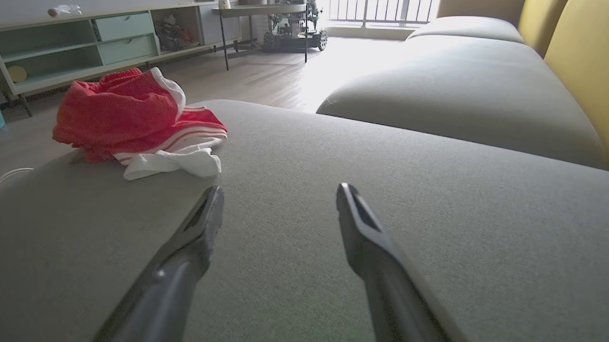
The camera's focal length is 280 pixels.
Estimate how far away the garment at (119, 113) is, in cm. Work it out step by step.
Real size: about 20.7 cm
Edges: (63, 100), (224, 139)
Apparent size = sqrt((224 - 63)^2 + (139 - 100)^2) = 166 px
Distance from the camera = focal length * real size / apparent size = 280 * 20.7 / 166 = 34.9 cm
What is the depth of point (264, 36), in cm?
289.9
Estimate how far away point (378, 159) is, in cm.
33.5
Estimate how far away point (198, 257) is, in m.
0.08
